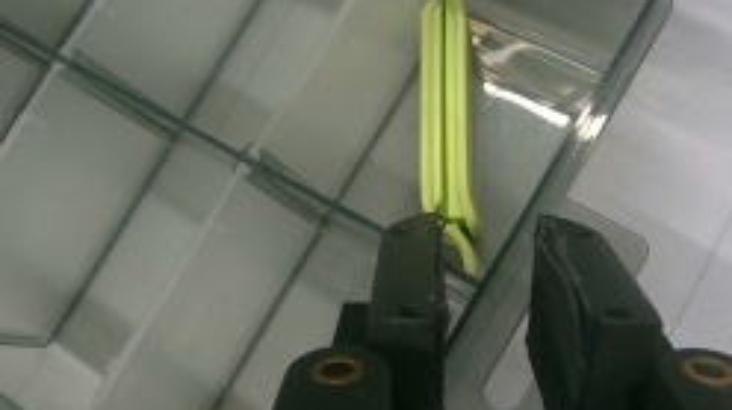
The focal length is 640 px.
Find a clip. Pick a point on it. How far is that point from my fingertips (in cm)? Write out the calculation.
Where the fingertips would meet: pixel (486, 293), depth ≈ 11.2 cm
Clip: pixel (450, 95), depth ≈ 13.9 cm
Ahead = object depth - fingertip depth = 13.9 - 11.2 = 2.7 cm
Right of the fingertips ≈ -0.6 cm
Down from the fingertips ≈ -4.1 cm
Distance = sqrt(ahead^2 + right^2 + down^2) = sqrt(2.7^2 + (-0.6)^2 + (-4.1)^2) = 4.9 cm
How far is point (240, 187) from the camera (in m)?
0.115
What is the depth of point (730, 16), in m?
0.146
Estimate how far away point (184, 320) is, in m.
0.121
